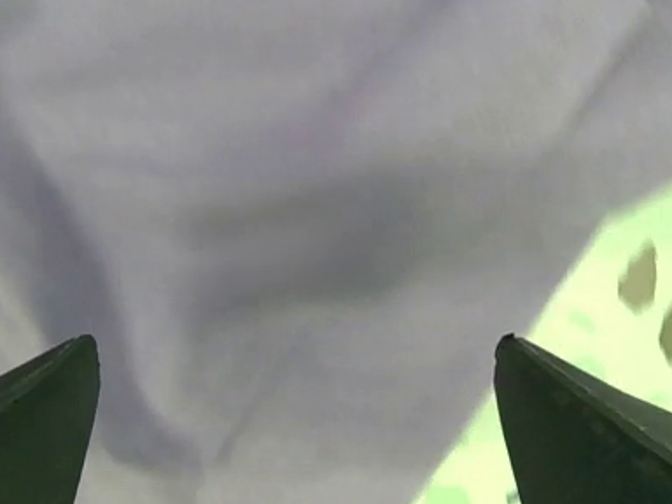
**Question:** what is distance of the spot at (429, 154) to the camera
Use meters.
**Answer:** approx. 0.194 meters

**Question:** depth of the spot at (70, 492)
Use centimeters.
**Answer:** approx. 12.7 centimeters

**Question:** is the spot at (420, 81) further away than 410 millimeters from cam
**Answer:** no

